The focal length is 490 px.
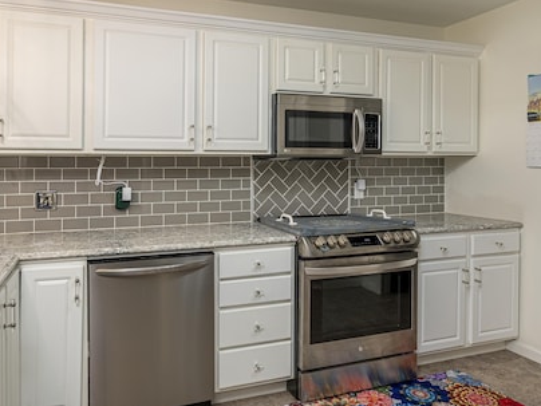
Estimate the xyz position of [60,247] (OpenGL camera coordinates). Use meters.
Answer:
(-1.01, -0.21, -2.42)

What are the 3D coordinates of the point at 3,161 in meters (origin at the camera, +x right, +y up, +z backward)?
(-1.49, 0.23, -2.84)

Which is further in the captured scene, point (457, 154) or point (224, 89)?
point (457, 154)

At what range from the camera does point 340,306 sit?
9.14ft

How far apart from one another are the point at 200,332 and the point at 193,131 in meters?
1.13

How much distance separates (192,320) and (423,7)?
264 centimetres

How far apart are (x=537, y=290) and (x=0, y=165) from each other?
343 cm

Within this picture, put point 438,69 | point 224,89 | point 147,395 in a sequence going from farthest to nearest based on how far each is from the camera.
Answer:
point 438,69
point 224,89
point 147,395

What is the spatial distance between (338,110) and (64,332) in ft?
6.49

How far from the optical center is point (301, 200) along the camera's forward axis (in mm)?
3475

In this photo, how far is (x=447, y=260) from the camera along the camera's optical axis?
3161 millimetres

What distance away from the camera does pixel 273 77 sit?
3.04 meters

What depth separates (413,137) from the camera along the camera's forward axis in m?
3.44

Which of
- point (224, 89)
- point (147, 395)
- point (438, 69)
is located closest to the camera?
point (147, 395)

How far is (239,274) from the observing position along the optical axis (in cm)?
264

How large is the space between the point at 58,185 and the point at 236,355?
143 centimetres

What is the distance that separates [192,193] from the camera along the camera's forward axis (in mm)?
3197

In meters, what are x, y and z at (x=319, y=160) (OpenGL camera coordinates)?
(0.35, 0.30, -3.51)

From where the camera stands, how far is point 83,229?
118 inches

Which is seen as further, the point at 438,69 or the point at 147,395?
the point at 438,69

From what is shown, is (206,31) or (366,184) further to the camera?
(366,184)

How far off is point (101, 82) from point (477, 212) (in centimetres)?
278

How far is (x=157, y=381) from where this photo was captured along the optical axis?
2.46 metres
